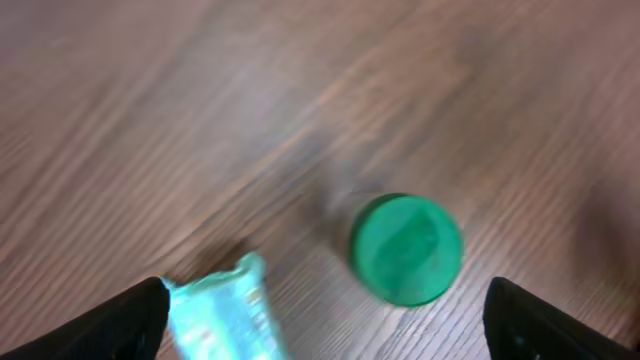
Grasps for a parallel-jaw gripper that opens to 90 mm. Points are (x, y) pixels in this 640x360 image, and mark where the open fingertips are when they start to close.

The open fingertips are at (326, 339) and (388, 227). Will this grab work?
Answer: No

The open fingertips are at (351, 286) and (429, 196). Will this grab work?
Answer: Yes

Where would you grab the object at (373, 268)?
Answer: [[362, 300], [421, 185]]

